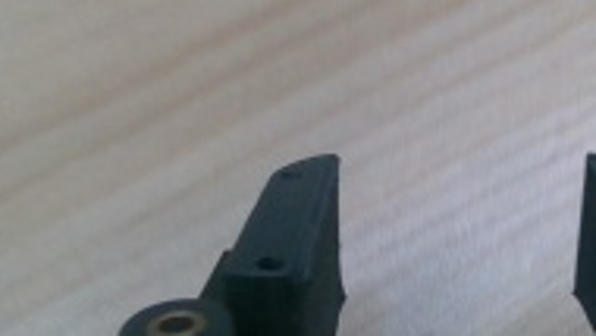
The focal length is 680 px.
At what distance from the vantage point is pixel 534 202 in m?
0.142

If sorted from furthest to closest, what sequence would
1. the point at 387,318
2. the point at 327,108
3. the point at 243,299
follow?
the point at 327,108, the point at 387,318, the point at 243,299

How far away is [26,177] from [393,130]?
8.1 cm

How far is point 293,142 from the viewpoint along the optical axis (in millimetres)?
154

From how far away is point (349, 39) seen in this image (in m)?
0.164

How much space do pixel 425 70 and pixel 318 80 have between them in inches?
0.99

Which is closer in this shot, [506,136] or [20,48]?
[506,136]

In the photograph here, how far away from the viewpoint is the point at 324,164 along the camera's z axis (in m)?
0.104

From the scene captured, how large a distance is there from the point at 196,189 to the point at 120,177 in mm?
17

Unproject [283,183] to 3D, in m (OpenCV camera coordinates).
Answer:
(-0.002, 0.002, 0.096)

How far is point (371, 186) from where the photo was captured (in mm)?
148

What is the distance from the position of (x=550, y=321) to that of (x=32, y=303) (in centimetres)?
10.5

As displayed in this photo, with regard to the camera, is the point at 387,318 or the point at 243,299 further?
the point at 387,318

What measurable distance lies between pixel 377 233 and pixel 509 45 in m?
0.057

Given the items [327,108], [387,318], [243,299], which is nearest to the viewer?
[243,299]

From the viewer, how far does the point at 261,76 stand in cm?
16.2

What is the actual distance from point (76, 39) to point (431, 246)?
0.322 ft

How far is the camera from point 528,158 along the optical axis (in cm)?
14.6

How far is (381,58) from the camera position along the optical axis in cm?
16.1

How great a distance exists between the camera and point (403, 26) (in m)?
0.164

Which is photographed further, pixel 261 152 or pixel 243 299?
pixel 261 152

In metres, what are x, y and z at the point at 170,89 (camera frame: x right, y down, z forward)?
(-0.029, -0.018, 0.163)

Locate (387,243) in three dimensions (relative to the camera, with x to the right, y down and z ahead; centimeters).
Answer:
(1.9, 1.6, 14.2)
